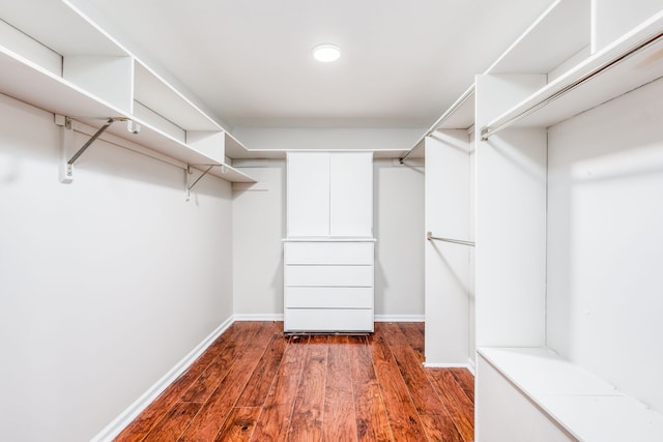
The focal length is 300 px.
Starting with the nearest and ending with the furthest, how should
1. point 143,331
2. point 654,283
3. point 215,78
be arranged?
point 654,283 → point 143,331 → point 215,78

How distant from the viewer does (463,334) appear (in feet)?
8.21

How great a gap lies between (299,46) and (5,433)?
231 centimetres

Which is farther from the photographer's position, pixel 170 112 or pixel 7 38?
pixel 170 112

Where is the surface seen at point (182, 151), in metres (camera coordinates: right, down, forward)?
(-0.99, -0.46, 2.03)

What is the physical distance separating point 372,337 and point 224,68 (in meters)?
2.80

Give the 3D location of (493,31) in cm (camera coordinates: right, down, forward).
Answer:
(96, -113, 181)

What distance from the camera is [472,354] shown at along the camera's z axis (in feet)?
8.01

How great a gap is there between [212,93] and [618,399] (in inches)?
125

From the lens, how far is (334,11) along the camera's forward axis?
1.63 metres

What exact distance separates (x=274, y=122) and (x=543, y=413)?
10.9 ft

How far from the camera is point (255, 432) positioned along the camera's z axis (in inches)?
68.1

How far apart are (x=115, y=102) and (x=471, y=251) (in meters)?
2.48

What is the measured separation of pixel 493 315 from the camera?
1.54m

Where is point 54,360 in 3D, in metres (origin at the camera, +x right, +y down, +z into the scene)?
(-1.21, 0.61, 1.33)

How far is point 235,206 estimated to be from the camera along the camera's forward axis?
3727 mm

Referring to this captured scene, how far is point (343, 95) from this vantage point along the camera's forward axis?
9.02 feet

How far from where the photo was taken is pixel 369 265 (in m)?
3.23

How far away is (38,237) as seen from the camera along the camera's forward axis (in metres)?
1.27

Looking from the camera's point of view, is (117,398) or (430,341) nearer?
(117,398)

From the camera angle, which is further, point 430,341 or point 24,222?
point 430,341

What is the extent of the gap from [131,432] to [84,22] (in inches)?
79.6

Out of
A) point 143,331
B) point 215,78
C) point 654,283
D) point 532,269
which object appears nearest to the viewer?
point 654,283
